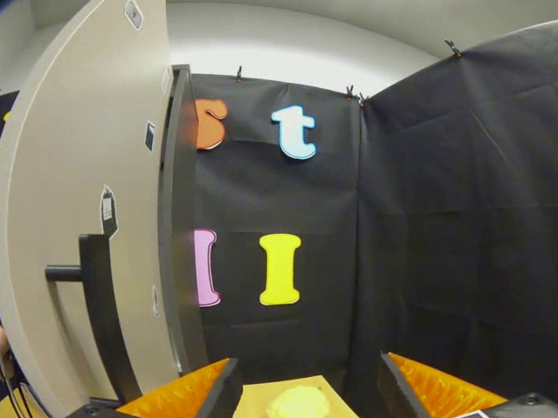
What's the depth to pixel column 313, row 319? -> Looks like 111.2 cm.
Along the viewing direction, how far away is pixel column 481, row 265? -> It's about 58.5 cm away.
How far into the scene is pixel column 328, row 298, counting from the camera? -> Looks like 113.7 cm.
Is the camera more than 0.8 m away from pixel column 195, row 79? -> yes
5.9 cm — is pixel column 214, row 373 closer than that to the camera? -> no
